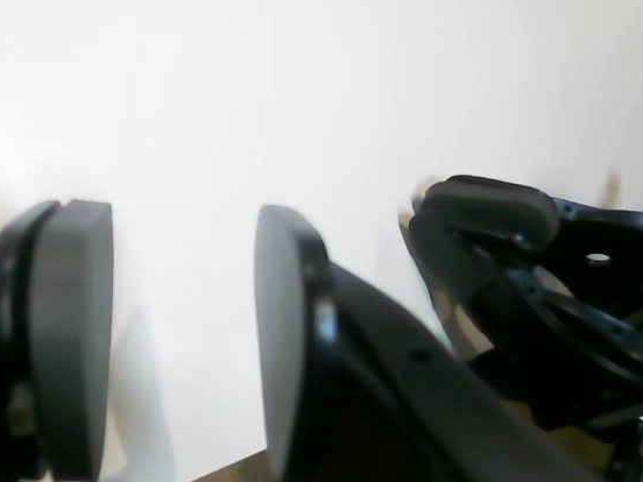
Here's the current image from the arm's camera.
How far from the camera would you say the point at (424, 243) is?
0.254 m
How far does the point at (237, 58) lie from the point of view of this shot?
0.211 m
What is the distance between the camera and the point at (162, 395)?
0.193 m
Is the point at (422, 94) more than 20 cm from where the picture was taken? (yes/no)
yes
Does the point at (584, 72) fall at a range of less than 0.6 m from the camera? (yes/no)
yes
